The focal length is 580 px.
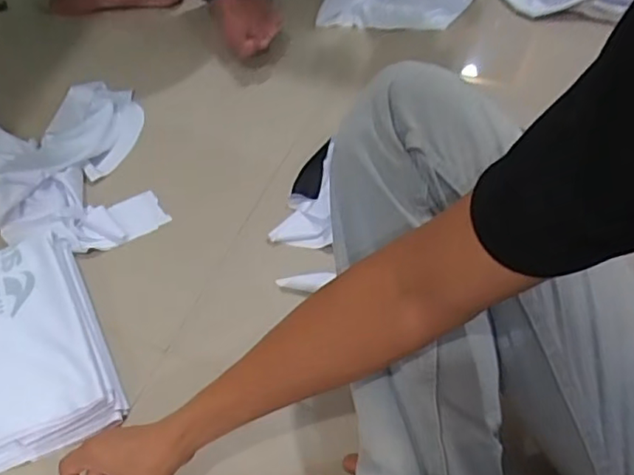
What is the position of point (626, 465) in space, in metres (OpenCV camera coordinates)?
(0.220, 0.167, 0.436)

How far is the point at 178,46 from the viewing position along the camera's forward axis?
1.164m

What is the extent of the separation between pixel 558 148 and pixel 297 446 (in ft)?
1.293

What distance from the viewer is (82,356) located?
0.613m

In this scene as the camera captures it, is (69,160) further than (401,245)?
Yes

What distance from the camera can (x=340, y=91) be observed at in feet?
3.600

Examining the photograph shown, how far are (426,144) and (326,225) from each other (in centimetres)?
32.1

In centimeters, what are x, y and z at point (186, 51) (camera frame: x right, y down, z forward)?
(-25.8, -35.0, 117.0)

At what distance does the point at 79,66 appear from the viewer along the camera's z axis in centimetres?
115.7

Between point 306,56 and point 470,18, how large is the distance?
0.322 m

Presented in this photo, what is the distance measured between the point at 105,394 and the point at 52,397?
62 mm

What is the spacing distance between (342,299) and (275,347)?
0.238 feet

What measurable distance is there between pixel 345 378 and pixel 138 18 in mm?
915

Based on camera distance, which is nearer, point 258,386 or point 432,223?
point 432,223

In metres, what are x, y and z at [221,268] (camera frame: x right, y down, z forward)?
(-0.126, 0.044, 0.758)

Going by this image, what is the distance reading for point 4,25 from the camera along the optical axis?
1.157 m

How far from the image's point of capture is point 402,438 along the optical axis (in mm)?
459

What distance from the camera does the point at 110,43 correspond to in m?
1.142

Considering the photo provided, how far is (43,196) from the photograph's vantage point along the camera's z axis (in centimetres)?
79.2

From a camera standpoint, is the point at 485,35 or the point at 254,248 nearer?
the point at 254,248

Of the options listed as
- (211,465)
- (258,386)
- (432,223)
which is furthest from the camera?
(211,465)

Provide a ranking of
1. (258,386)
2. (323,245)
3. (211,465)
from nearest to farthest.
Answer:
(258,386)
(211,465)
(323,245)

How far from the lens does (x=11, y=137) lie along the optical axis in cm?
88.0
